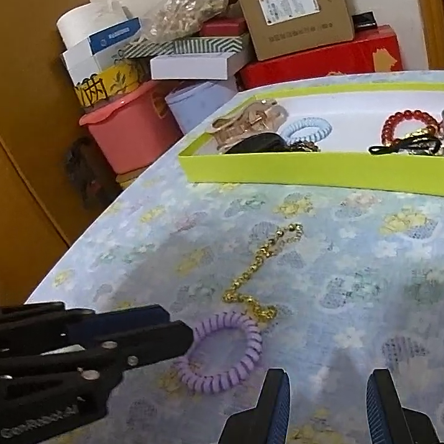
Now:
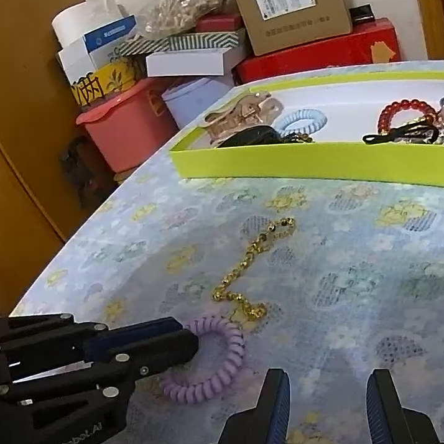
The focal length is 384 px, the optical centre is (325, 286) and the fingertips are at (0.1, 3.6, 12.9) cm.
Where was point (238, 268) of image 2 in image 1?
[248, 271]
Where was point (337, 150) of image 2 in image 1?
[342, 159]
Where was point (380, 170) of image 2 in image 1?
[383, 179]
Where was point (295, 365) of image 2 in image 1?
[304, 364]
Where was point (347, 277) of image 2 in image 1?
[353, 281]
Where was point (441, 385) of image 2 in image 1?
[443, 383]
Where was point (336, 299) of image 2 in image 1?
[342, 302]
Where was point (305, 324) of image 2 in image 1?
[314, 325]
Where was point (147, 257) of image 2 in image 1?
[157, 259]
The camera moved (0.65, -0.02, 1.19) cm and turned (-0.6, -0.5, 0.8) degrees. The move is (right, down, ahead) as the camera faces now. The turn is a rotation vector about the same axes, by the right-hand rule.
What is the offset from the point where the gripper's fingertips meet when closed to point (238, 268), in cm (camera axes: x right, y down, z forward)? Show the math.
In image 1: (248, 271)
Lens distortion: too large to triangulate
Estimated depth ≈ 23.9 cm
Right of the camera = (x − centre x) × depth ÷ focal length = (238 − 325) × 23.9 ÷ 384 = -5.4 cm
Down from the camera = (y − centre y) × depth ÷ focal length = (268 − 286) × 23.9 ÷ 384 = -1.1 cm
From the fingertips = (right, down, depth) − fingertips = (-5.4, -1.1, 23.9) − (0.1, 3.6, 12.9) = (-5.5, -4.7, 11.0) cm
Between the fingers? no
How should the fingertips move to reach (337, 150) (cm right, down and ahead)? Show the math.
In image 1: (342, 159)
Lens distortion: small
With the camera's turn undone = (342, 159) rotated by (0.6, 0.5, -0.8) degrees = (344, 154)
Disparity in x = 344 − 337 = 7 px, too small to triangulate
Estimated depth ≈ 25.9 cm
Right of the camera ≈ 0.9 cm
Down from the camera ≈ -9.6 cm
From the fingertips = (right, down, depth) − fingertips = (0.9, -9.6, 25.9) − (0.1, 3.6, 12.9) = (0.8, -13.2, 13.0) cm
Between the fingers? no
